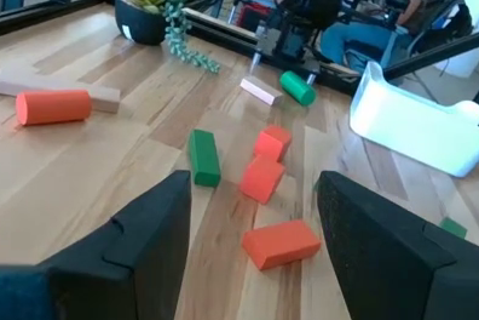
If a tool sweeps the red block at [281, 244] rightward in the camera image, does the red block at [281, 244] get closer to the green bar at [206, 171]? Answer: no
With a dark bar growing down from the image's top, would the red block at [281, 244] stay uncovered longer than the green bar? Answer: yes
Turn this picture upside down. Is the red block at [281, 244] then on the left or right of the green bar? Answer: left
